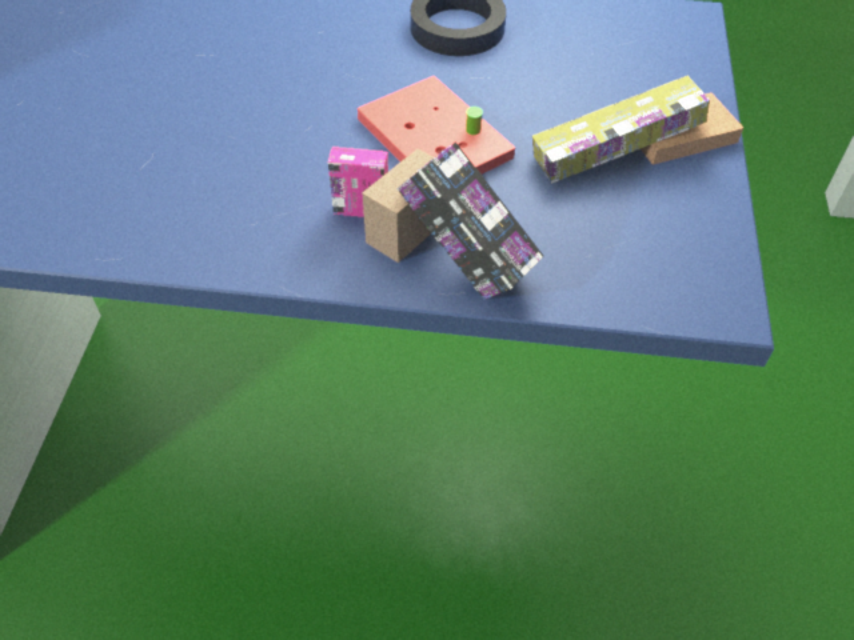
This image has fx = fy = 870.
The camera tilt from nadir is 38°.
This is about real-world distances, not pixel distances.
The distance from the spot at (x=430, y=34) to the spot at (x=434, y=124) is 147 millimeters.
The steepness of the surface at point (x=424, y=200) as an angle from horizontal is 90°.
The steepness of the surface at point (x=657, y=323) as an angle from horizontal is 0°.
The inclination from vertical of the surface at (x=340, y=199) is 0°.
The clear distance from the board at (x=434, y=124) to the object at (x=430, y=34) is 59 millimeters.
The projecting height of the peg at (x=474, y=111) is 23 millimeters.
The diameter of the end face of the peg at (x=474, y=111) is 16 millimeters.
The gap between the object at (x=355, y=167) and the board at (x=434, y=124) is 42 millimeters.
